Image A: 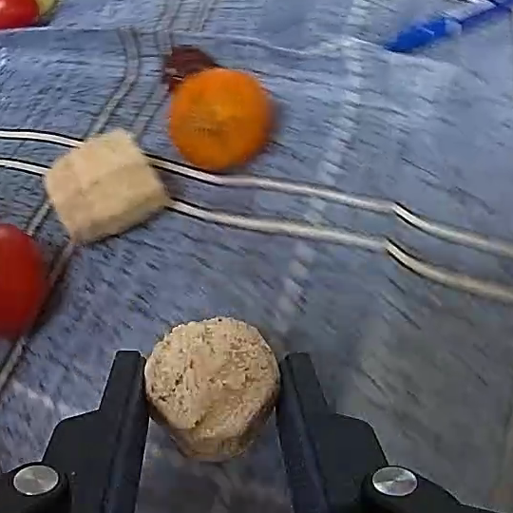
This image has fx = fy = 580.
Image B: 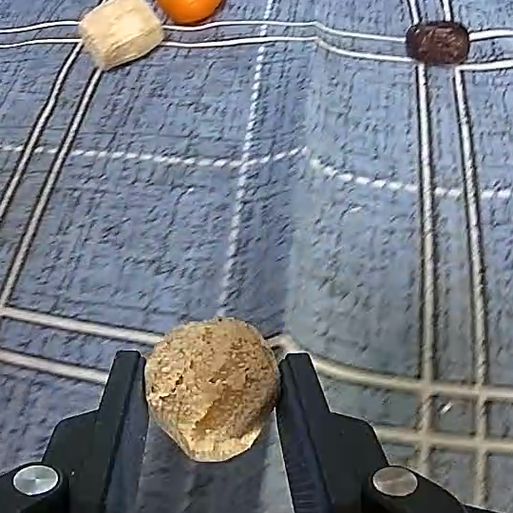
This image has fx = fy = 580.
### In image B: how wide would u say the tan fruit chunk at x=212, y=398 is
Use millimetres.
Approximately 28 millimeters.

